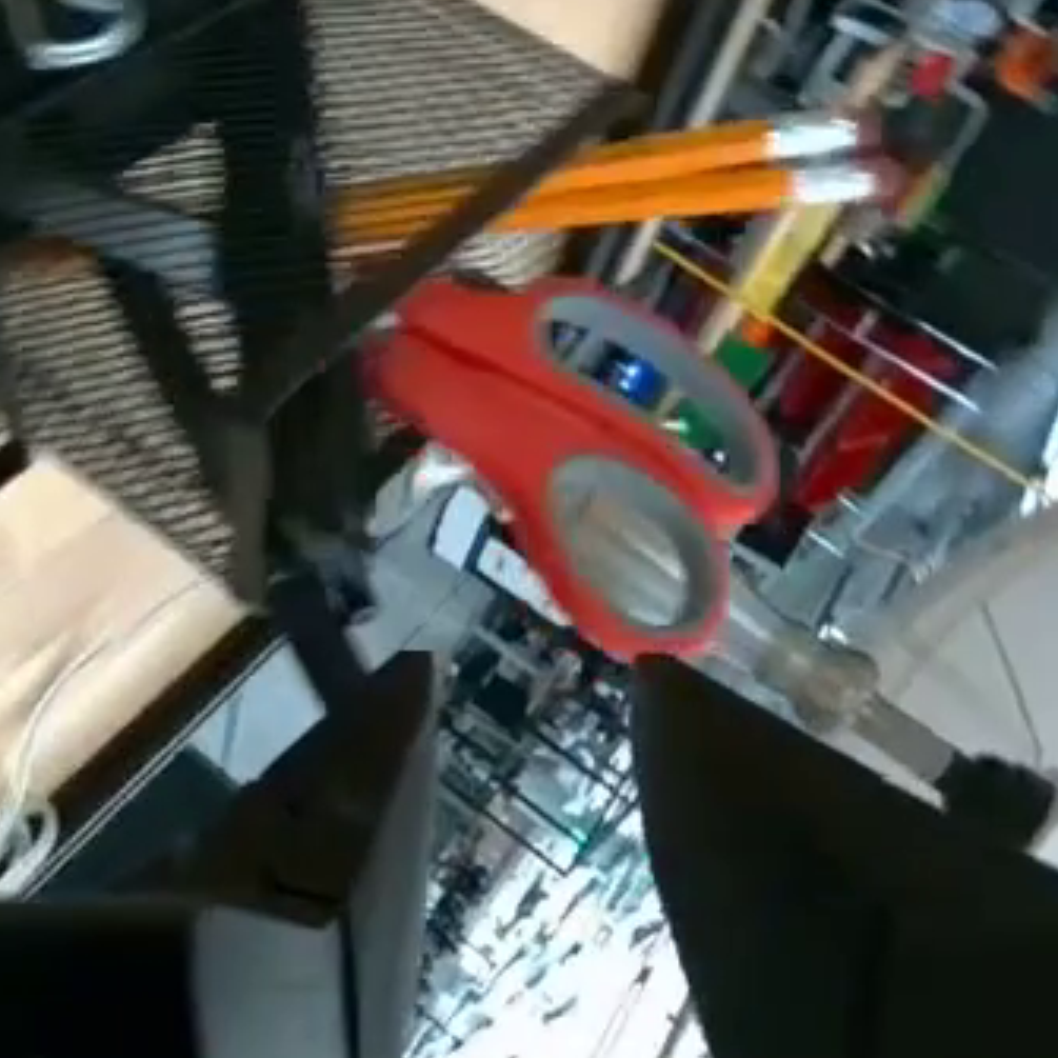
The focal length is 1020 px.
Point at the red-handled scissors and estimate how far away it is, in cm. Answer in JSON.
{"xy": [626, 510], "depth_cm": 19.1}
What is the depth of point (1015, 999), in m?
0.04
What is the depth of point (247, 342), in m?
0.14
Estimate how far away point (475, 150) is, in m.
0.17
